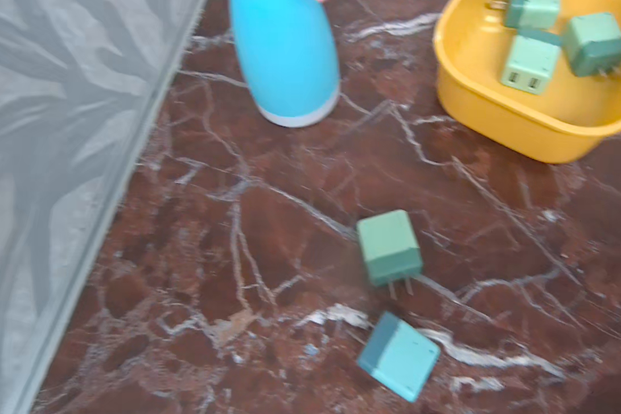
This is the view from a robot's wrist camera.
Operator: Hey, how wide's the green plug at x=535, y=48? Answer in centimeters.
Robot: 4.0 centimeters
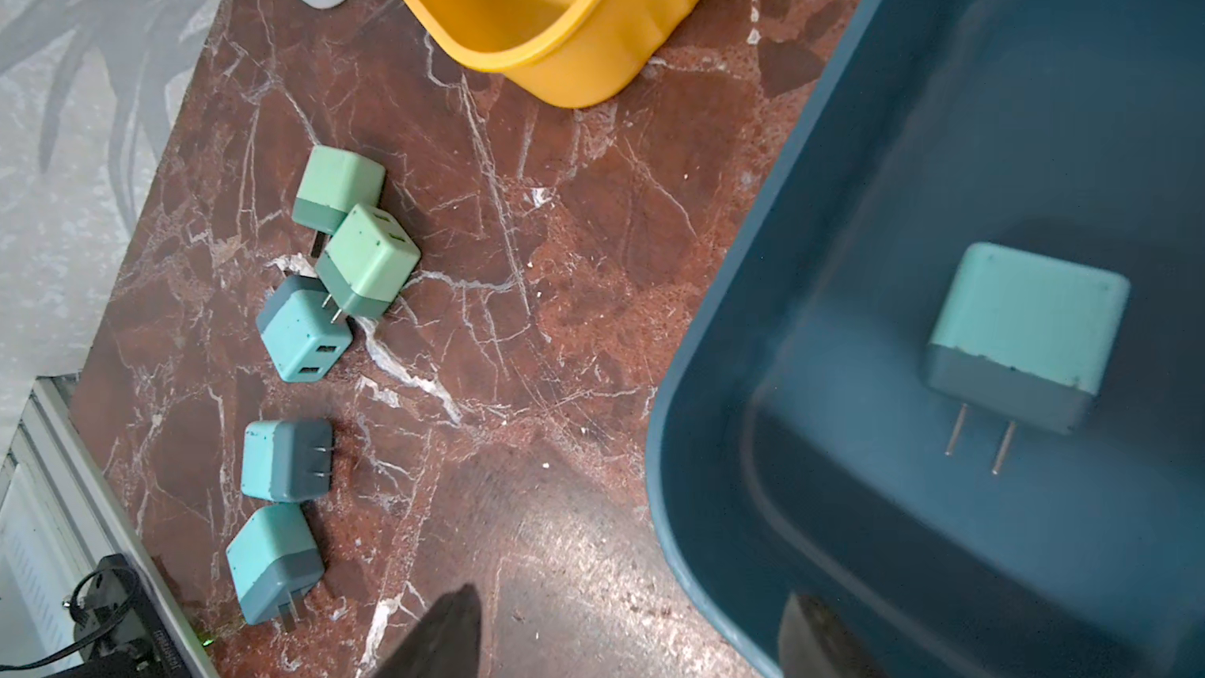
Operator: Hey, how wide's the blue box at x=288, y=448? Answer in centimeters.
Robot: 5.1 centimeters
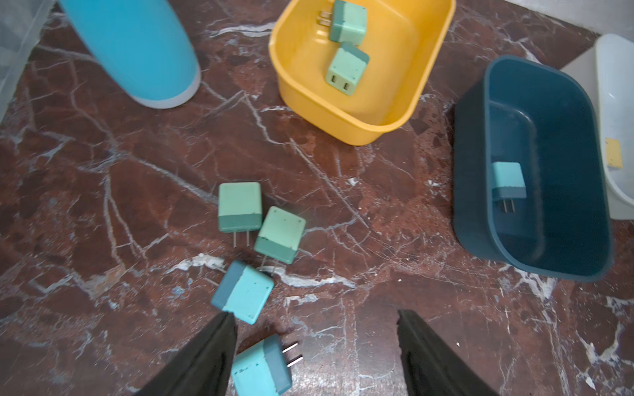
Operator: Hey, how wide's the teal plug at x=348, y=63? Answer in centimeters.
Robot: 4.0 centimeters
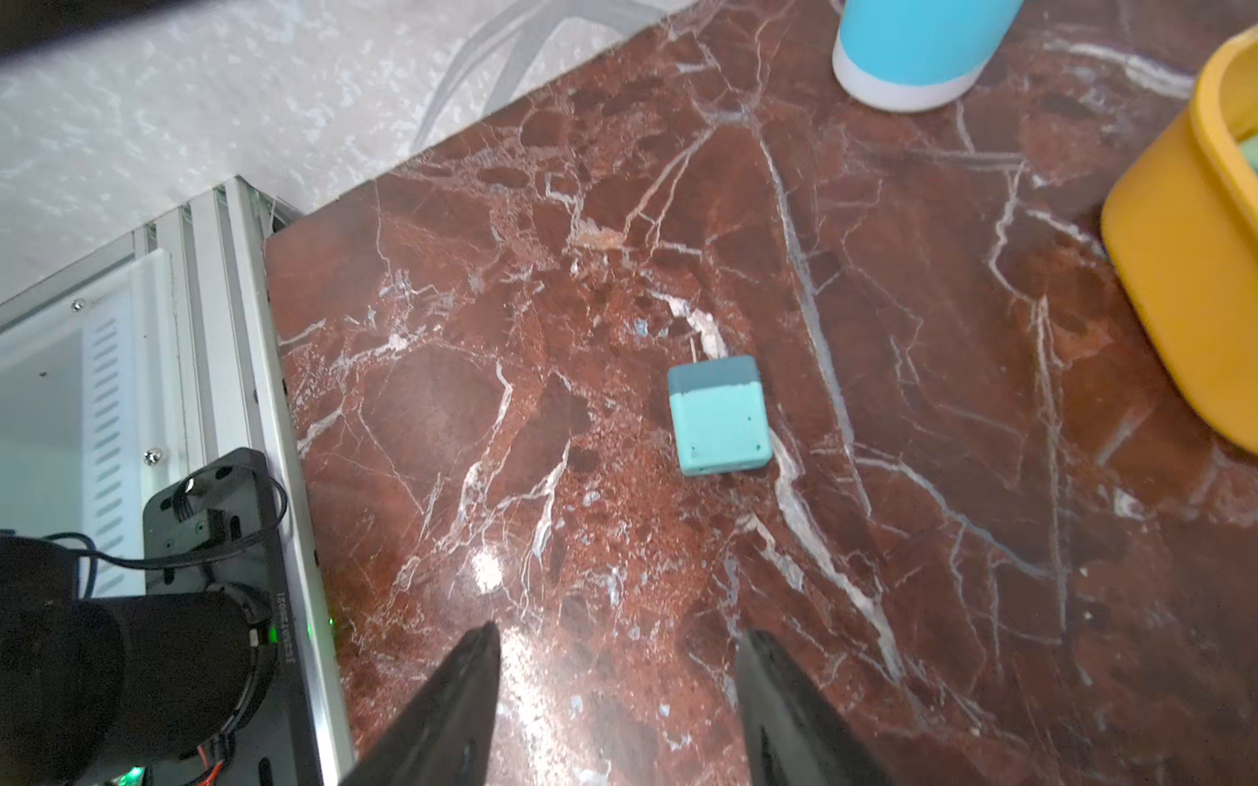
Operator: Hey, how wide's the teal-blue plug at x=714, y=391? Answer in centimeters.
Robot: 4.0 centimeters
